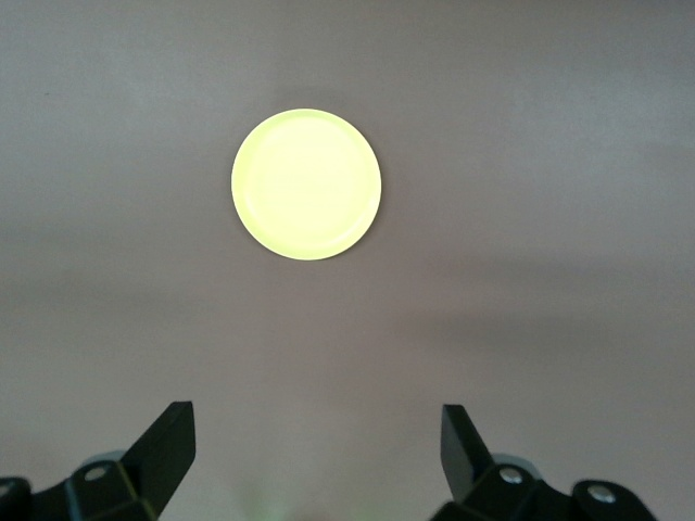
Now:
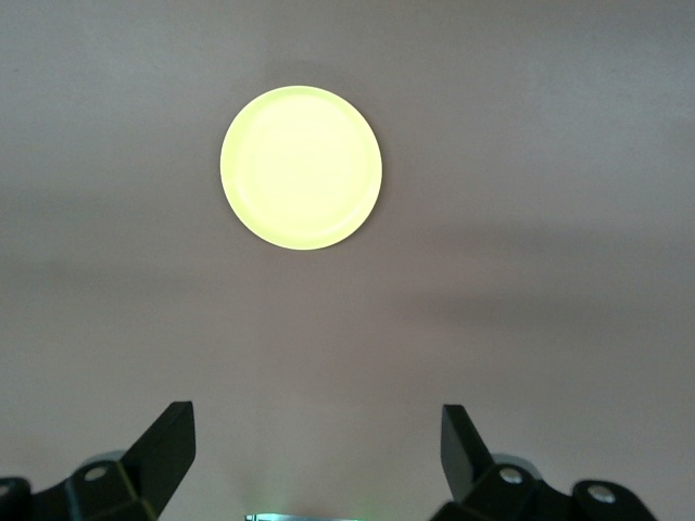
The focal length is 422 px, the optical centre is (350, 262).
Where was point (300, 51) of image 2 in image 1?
[307, 78]
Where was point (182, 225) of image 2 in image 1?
[194, 237]
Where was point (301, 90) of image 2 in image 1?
[307, 113]
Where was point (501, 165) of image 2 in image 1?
[491, 182]
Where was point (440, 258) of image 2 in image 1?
[436, 269]
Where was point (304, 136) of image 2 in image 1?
[310, 154]
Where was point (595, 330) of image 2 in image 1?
[584, 338]
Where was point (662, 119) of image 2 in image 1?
[638, 141]
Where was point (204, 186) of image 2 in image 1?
[216, 200]
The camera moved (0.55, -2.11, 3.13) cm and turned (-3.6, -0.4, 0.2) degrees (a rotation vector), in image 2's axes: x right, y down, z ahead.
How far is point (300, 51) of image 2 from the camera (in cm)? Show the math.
Match in image 1: (307, 78)
Lens distortion: small
With the camera's turn undone = (307, 78) rotated by (3.6, 0.4, -0.2) degrees = (308, 46)
Parallax in x = 308 - 300 = 8 px, too small to triangulate
Estimated depth: about 46.2 cm
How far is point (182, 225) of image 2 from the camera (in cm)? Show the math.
Match in image 1: (194, 237)
Lens distortion: small
With the camera's turn undone = (194, 237) rotated by (3.6, 0.4, -0.2) degrees = (196, 211)
Parallax in x = 196 - 182 = 14 px
Pixels from centre = 196 - 350 = -154 px
Depth = (focal length * move right - pixels from centre * move ahead) / parallax = (422 * 0.55 - (-154) * 3.13) / 14 = (232.1 - (-482.02)) / 14 = 714.12 / 14 = 51.0 cm
